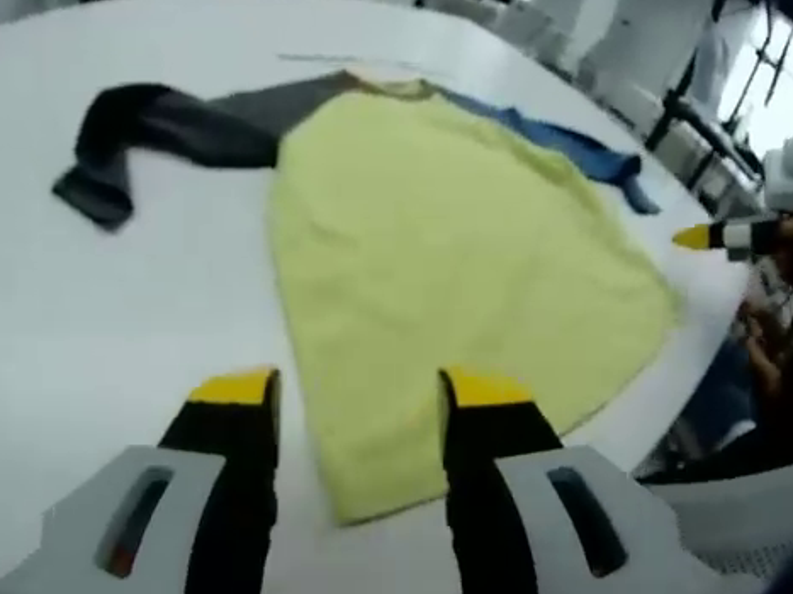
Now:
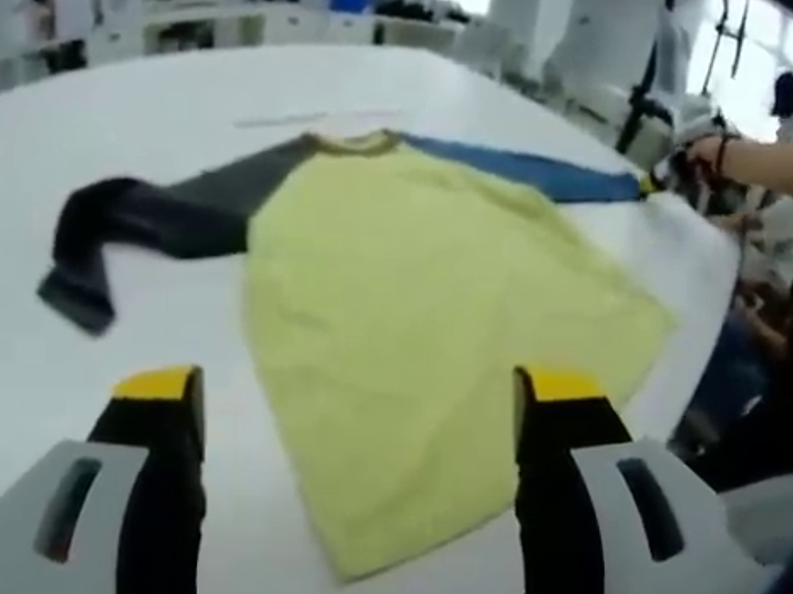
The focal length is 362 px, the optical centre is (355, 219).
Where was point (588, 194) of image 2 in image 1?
[613, 176]
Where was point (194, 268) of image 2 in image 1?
[220, 178]
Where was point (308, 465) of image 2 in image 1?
[315, 384]
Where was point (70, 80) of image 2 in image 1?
[105, 6]
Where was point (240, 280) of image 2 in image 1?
[266, 194]
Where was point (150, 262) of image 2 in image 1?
[176, 166]
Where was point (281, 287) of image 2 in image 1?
[308, 203]
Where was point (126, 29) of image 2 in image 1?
out of view
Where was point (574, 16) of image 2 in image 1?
[617, 15]
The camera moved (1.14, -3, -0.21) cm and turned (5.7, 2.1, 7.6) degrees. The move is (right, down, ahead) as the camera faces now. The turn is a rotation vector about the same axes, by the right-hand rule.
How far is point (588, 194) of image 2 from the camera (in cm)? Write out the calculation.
In image 1: (613, 176)
Lens distortion: too large to triangulate
Estimated depth ~ 42.9 cm
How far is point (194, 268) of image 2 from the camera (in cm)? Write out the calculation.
In image 1: (220, 178)
Lens distortion: too large to triangulate
Estimated depth ~ 25.8 cm
